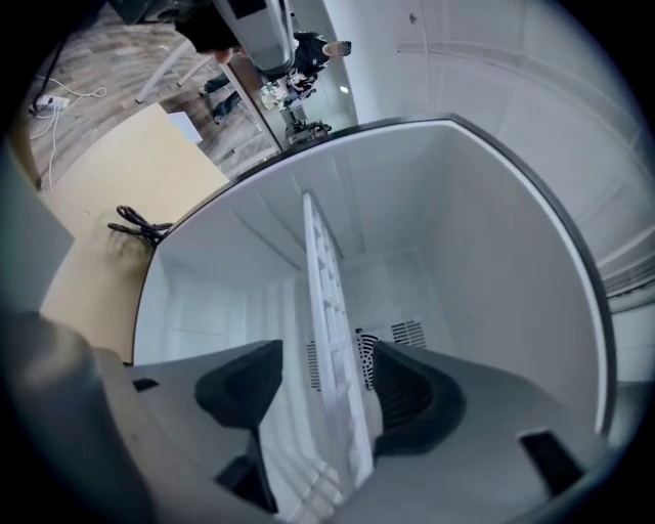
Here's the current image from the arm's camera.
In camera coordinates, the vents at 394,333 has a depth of 218 mm.
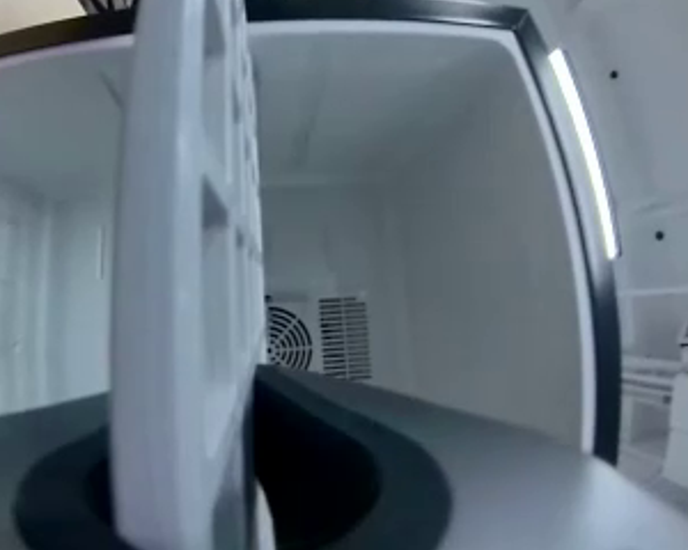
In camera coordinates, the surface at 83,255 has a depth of 286 mm.
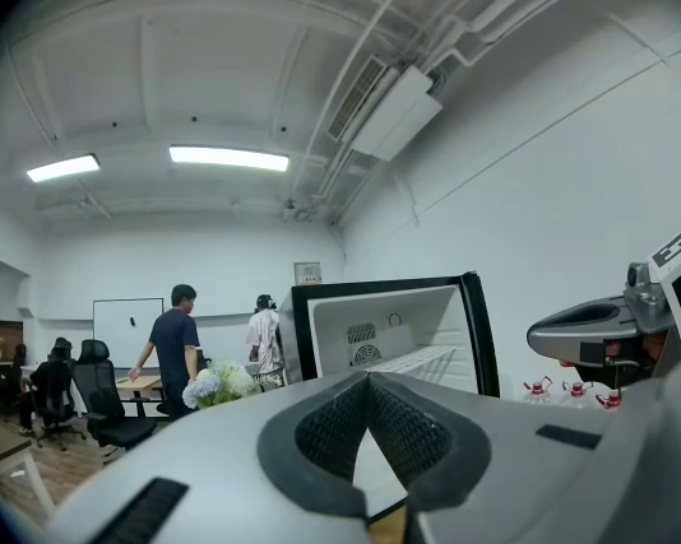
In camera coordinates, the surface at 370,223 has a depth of 2786 mm.
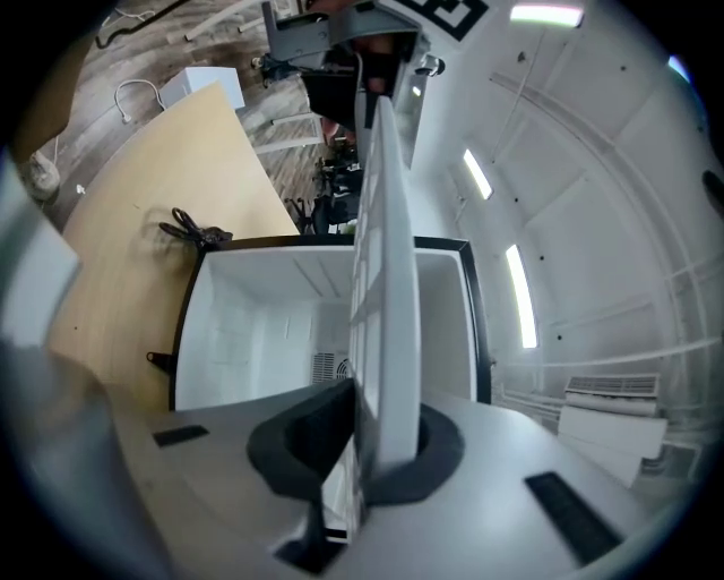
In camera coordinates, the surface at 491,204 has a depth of 2430 mm.
